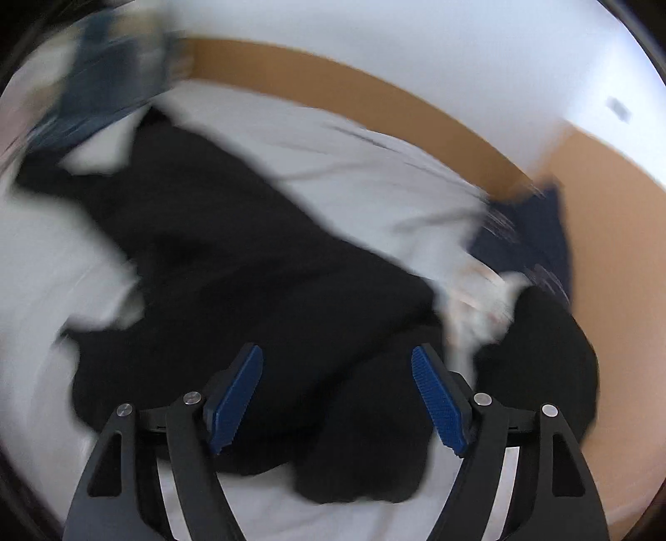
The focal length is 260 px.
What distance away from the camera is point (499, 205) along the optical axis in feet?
2.559

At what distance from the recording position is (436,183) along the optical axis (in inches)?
29.94

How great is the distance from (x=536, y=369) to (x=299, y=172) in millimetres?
537

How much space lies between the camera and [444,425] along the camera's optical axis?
73 millimetres

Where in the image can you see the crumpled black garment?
(250,283)

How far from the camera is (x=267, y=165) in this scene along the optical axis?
46.0cm

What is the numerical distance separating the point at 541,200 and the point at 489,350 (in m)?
0.648

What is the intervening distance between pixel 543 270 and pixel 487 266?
189mm

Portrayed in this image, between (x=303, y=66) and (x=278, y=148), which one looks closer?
(x=278, y=148)

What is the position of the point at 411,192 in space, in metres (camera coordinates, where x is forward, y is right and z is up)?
(0.627, 0.204, 0.222)

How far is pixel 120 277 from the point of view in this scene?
0.210m

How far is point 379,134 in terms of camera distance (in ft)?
2.618

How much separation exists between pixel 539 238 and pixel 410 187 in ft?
1.394

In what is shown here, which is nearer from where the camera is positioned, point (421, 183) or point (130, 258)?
point (130, 258)

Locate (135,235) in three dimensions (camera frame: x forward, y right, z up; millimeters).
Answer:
(222, -227, 47)

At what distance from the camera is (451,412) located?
2.78 inches

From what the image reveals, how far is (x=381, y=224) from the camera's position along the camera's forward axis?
18.52 inches

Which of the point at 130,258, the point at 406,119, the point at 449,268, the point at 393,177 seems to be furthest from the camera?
the point at 406,119
